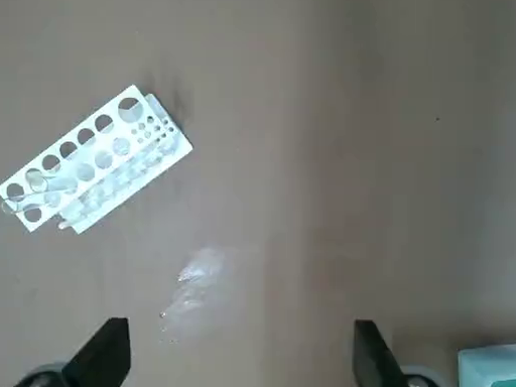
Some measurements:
claw alignment to the white perforated plastic rack near (x=129, y=141) (metres; count right and up as positive): (-0.164, 0.081)
the white perforated plastic rack near (x=129, y=141) ahead of fingertips along the approach axis (metres): 0.335
